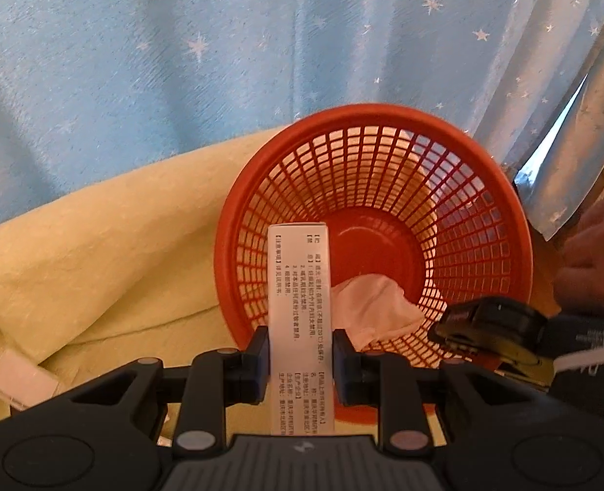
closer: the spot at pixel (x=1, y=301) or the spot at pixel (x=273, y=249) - The spot at pixel (x=273, y=249).
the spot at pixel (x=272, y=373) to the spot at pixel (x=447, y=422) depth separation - 5.6 cm.
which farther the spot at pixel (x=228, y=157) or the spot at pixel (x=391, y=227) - The spot at pixel (x=391, y=227).
